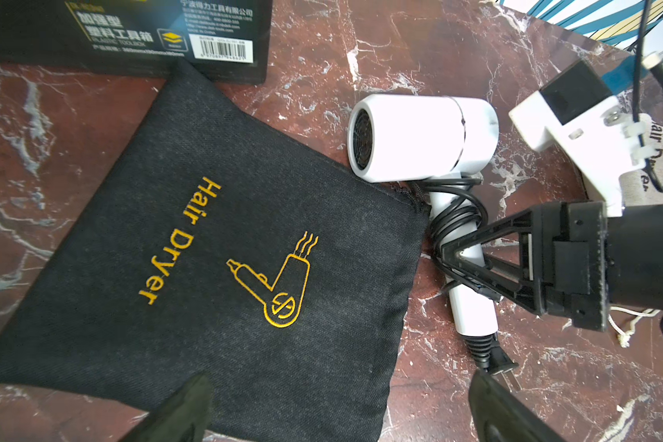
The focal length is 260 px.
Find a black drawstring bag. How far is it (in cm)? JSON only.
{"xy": [208, 251], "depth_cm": 18.9}
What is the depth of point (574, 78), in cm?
16.3
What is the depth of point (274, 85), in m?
0.246
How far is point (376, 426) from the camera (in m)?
0.193
